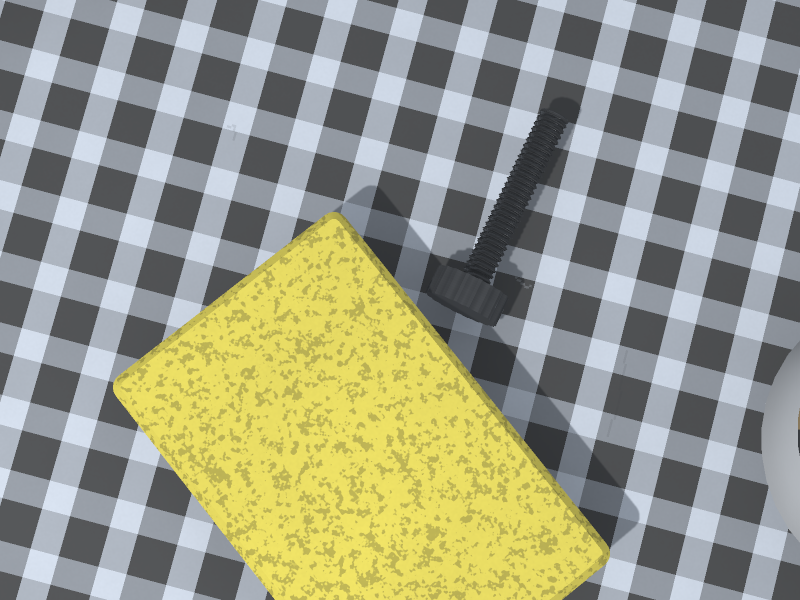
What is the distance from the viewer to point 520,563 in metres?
0.451

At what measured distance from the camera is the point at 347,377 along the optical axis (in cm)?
45.5

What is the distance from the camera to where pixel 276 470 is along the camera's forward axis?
0.452 meters

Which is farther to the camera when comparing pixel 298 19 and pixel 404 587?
pixel 298 19

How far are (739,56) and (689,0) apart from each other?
0.019 meters

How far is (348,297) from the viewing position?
0.457 m

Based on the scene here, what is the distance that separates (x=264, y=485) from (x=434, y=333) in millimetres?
54

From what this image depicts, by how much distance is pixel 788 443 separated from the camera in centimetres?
45.2

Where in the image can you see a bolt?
(498,230)

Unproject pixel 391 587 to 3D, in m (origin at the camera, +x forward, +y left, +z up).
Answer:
(0.449, 0.002, -0.067)

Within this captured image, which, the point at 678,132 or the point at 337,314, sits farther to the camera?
the point at 678,132

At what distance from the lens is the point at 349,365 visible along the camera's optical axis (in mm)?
455

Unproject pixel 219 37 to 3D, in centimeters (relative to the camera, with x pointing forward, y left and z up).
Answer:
(49.1, 4.6, 6.7)

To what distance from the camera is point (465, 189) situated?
0.488 meters

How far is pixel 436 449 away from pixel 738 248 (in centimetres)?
9.7

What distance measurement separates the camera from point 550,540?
45.2cm

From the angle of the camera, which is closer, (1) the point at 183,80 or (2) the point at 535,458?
(2) the point at 535,458

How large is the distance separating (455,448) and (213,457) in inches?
2.23
